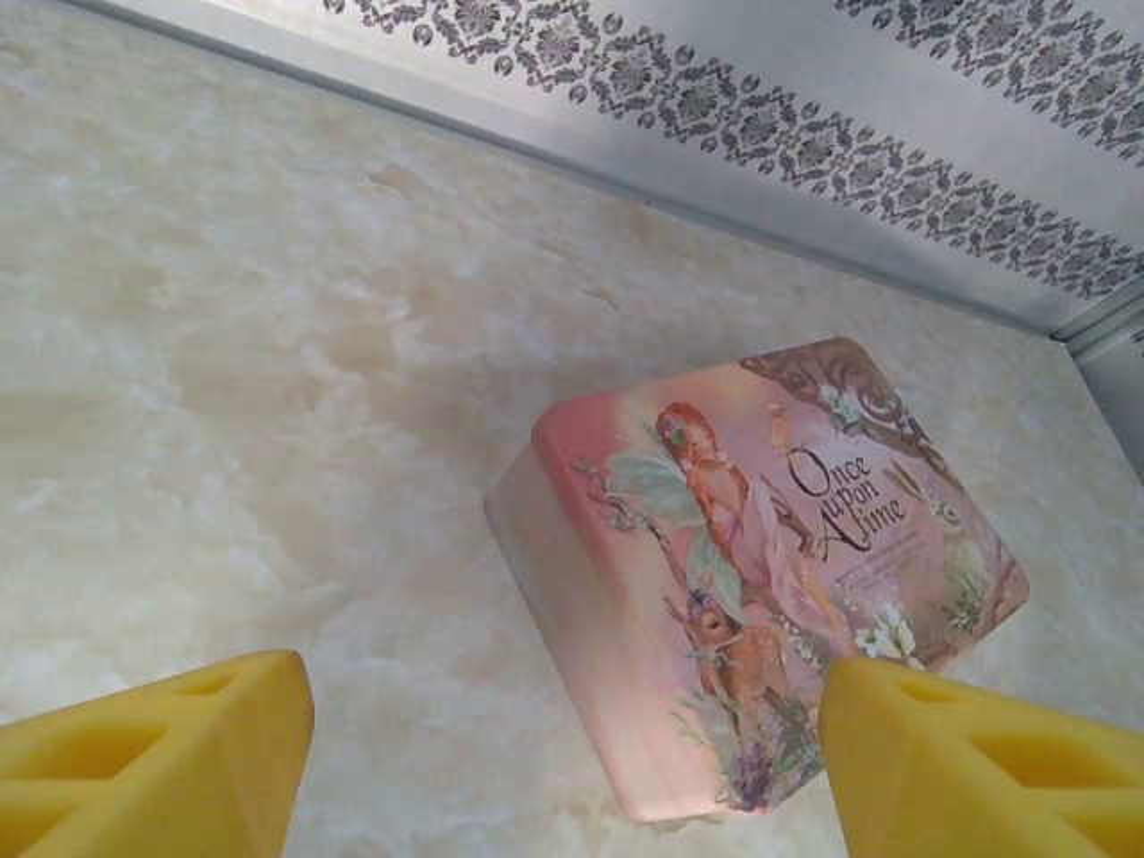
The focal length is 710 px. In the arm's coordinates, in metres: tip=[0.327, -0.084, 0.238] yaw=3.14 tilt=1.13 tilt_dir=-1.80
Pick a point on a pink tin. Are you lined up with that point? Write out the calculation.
Pink tin: pixel (724, 528)
Going straight down, the gripper lands at: (300, 843)
Gap right in the picture ≈ 0.142 m
Gap up in the picture ≈ 0.121 m
Picture right, in the arm's axes = (cos(yaw), sin(yaw)) = (cos(3.14), sin(3.14)) = (-1.000, 0.002)
Picture up, in the arm's axes = (-sin(yaw), cos(yaw)) = (-0.002, -1.000)
Move = gap right × picture right + gap up × picture up = 0.142 × (-1.000, 0.002) + 0.121 × (-0.002, -1.000) = (-0.142, -0.121) m
Goal = tip + move = (0.327, -0.084) + (-0.142, -0.121) = (0.185, -0.205) m
Length of the move = √((-0.142)² + (-0.121)²) = 0.187 m
Lined up (within 0.02 m)? 0.187 ≥ 0.02, so no
